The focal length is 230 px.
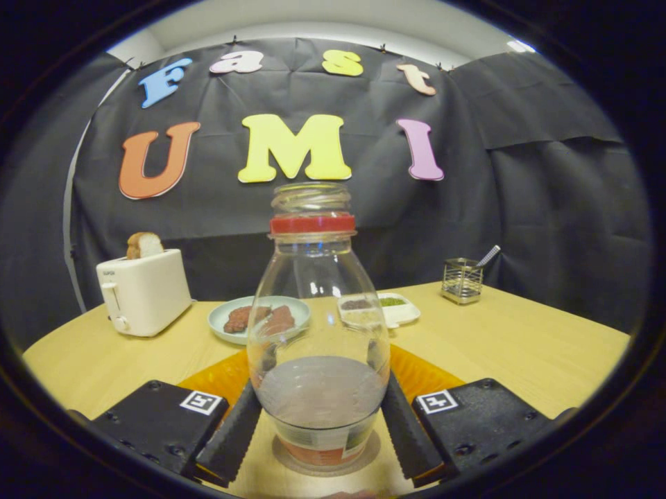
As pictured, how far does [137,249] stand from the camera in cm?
32.6

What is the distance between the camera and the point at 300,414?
0.07 metres

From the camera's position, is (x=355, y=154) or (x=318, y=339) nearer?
(x=318, y=339)

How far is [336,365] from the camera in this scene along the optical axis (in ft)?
0.24

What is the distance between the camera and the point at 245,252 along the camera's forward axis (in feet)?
1.92

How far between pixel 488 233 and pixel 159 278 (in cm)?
113.3

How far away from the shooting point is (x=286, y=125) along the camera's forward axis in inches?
24.45

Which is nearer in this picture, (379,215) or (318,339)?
(318,339)

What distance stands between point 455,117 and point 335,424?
1.25 meters

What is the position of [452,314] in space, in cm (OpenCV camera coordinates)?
(25.3, 15.2, 41.3)

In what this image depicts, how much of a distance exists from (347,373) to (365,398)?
19mm

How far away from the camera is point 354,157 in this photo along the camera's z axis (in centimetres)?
67.6

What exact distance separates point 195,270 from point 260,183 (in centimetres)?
33.8

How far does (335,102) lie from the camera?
2.166 feet

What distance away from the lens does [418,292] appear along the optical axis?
0.58m

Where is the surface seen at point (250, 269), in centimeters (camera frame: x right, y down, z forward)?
(-22.4, 6.3, 59.0)

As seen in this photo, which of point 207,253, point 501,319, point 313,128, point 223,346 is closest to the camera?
point 223,346
